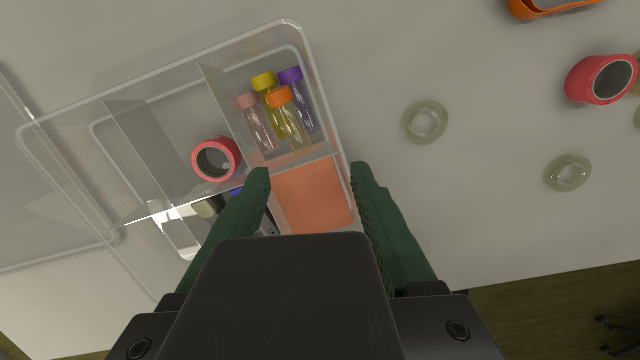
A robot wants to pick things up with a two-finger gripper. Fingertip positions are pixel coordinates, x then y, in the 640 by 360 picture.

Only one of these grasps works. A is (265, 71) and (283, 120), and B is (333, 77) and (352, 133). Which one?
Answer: A

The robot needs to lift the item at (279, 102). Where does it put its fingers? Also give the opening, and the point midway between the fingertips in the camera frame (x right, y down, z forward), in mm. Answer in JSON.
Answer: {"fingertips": [[273, 76], [290, 112]], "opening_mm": 35, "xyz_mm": [-36, -81, 239]}

